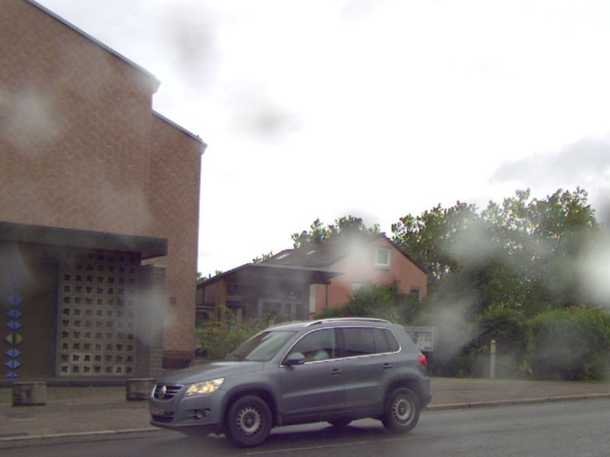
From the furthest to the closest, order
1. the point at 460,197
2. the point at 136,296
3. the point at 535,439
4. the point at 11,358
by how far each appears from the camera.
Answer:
the point at 460,197, the point at 136,296, the point at 11,358, the point at 535,439

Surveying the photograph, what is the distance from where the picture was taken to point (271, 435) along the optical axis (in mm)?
9442

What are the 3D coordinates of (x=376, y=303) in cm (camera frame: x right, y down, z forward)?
(291, 293, 2935)

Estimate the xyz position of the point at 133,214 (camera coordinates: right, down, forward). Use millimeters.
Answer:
(-5849, -426, 24900)

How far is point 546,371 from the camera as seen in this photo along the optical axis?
838 inches

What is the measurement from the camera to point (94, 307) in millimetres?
20199

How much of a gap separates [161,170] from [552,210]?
147 ft

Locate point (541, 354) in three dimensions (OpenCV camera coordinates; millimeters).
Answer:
(6929, 3546, 21015)

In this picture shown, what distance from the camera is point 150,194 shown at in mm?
27964

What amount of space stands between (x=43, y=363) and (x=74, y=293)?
2.01 m

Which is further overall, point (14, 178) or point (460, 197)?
point (460, 197)

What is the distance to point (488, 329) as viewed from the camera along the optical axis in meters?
23.8

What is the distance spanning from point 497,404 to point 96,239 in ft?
36.4

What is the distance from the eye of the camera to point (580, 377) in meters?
20.0

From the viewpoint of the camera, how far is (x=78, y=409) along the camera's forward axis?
12.2m

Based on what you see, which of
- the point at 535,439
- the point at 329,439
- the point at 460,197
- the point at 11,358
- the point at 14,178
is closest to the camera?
the point at 535,439

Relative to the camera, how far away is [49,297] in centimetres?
1972

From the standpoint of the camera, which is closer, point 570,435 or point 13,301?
point 570,435

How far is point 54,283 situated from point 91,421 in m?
9.40

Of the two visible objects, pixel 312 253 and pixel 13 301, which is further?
pixel 312 253

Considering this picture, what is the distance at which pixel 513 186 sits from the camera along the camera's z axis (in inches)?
2711

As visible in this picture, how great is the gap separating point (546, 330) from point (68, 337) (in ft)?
46.1

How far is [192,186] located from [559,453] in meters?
22.5
